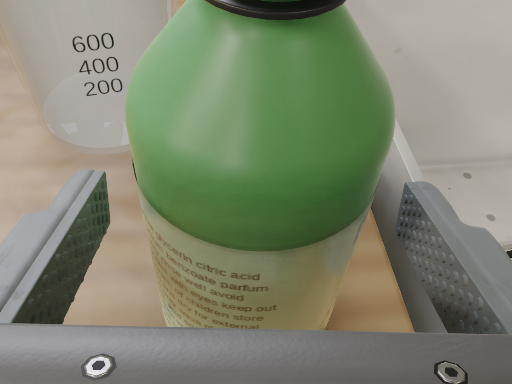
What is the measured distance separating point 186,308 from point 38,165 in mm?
176

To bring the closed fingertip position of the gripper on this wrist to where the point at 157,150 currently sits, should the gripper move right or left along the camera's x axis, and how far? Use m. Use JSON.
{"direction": "left", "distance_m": 0.021}

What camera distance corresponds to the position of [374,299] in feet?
0.772

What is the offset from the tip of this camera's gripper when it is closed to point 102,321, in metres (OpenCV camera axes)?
(-0.070, 0.056, 0.057)

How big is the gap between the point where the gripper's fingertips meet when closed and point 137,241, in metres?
0.108

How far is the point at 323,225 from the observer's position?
4.41 inches

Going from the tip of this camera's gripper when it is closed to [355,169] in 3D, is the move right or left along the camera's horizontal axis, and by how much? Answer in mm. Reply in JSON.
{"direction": "right", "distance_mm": 21}

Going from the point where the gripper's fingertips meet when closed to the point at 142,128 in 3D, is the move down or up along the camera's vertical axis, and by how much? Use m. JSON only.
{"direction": "up", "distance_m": 0.017}

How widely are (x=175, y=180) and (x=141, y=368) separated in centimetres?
4.5

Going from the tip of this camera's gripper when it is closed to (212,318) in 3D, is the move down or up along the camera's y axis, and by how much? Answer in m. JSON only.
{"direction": "down", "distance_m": 0.034}

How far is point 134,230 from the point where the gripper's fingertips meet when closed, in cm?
11.2

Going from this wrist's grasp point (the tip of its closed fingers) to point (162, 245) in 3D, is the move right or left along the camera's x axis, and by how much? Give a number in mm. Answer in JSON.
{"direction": "left", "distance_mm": 25}

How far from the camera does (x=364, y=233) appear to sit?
261 mm

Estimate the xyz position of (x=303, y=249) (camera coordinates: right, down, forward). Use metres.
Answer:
(0.011, 0.014, 0.116)

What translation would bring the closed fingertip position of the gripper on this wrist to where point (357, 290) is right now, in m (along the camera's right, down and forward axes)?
(0.050, 0.045, 0.074)

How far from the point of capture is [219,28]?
9.4cm

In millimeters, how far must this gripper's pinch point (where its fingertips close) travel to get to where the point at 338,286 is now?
39

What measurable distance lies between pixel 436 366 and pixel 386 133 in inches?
2.16

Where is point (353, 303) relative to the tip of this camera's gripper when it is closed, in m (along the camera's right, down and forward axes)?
(0.047, 0.050, 0.069)

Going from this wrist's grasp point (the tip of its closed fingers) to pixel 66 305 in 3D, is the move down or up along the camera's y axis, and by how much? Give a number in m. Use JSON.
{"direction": "down", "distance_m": 0.025}
